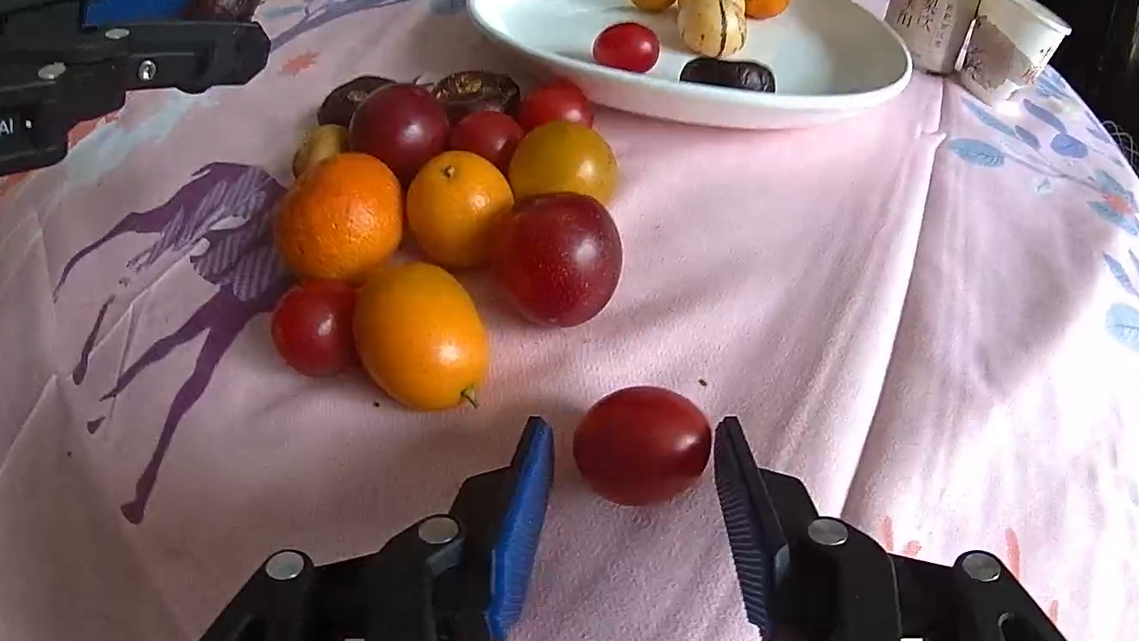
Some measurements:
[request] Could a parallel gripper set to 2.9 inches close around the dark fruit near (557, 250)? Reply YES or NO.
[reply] YES
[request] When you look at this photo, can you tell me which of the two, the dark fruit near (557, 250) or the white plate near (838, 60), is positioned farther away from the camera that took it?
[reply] The white plate is more distant.
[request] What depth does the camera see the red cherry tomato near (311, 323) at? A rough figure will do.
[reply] 5 inches or so.
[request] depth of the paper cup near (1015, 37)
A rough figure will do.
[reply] It's about 10 inches away.
